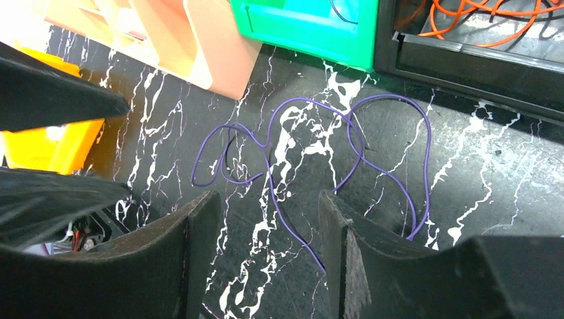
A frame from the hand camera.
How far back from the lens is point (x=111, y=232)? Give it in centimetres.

39.0 centimetres, roughly.

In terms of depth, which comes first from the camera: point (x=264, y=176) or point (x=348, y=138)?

That's point (x=348, y=138).

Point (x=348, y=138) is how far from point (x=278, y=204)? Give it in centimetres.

approx 8.2 centimetres

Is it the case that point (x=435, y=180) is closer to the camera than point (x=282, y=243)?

yes

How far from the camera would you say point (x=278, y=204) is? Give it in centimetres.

Roughly 25.0 centimetres.

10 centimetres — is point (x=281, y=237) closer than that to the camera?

no

